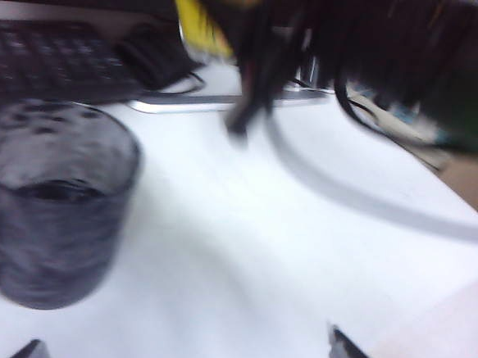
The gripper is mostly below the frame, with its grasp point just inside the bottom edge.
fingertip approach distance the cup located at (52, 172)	4.1 inches
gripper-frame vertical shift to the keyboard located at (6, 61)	up 1.0 inches
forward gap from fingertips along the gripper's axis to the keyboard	11.0 inches
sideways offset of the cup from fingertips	left 3.0 inches
